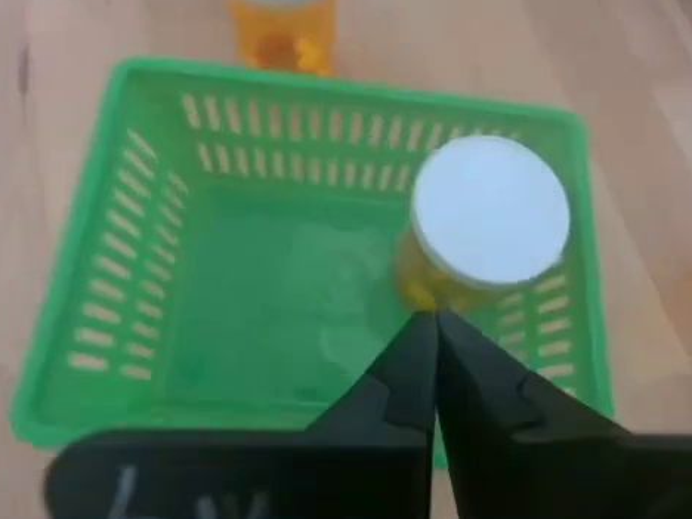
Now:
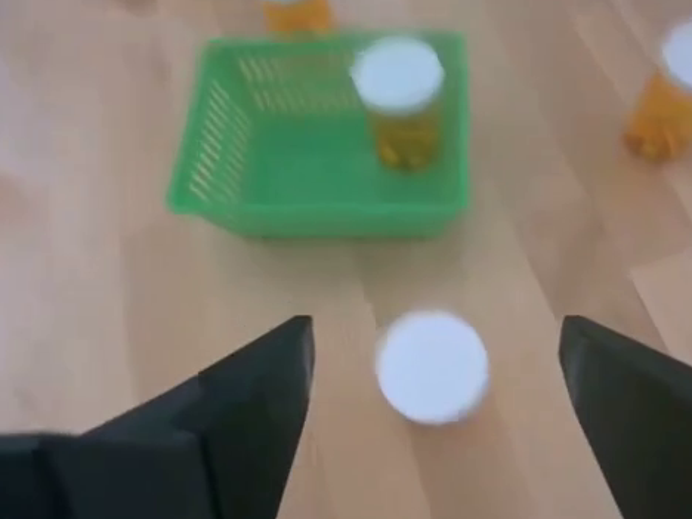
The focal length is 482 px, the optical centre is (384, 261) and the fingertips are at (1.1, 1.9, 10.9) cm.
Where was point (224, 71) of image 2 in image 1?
[153, 110]
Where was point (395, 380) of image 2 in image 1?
out of view
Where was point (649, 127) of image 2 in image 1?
out of view
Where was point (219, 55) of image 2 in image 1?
[149, 82]
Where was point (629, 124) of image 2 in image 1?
out of view
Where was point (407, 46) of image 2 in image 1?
[506, 151]
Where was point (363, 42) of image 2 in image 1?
[410, 106]
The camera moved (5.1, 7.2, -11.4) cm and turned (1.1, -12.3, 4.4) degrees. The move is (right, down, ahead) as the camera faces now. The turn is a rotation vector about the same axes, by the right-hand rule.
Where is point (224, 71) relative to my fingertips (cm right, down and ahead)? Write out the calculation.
Match in image 1: (153, 110)
Lens distortion: small
Without the rotation = (153, 110) rotated by (-1.1, 12.3, -4.4) degrees = (261, 144)
Disparity in y = 144 − 71 = 73 px
Pixels from centre = 144 − 261 = -117 px
Depth = (focal length × move down − pixels from centre × move ahead) ÷ disparity = (482 × 7.2 − (-117) × (-11.4)) ÷ 73 = (3470.4 − 1333.8) ÷ 73 = 2136.6 ÷ 73 = 29.3 cm
Right of the camera = (x − centre x) × depth ÷ focal length = (224 − 384) × 29.3 ÷ 482 = -9.7 cm
Down from the camera = (y − centre y) × depth ÷ focal length = (71 − 261) × 29.3 ÷ 482 = -11.5 cm
Offset = (right, down, depth) − fingertips = (-9.7, -11.5, 29.3) − (1.1, 1.9, 10.9) = (-10.8, -13.4, 18.4) cm
Between the fingers? no
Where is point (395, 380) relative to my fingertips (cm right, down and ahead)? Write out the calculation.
Match in image 1: out of view, so can't triangulate
Depth ≈ 19.1 cm
Right of the camera = (x − centre x) × depth ÷ focal length = (395 − 384) × 19.1 ÷ 482 = 0.4 cm
Down from the camera = (y − centre y) × depth ÷ focal length = (380 − 261) × 19.1 ÷ 482 = 4.7 cm
Offset = (right, down, depth) − fingertips = (0.4, 4.7, 19.1) − (1.1, 1.9, 10.9) = (-0.7, 2.8, 8.2) cm
Between the fingers? no
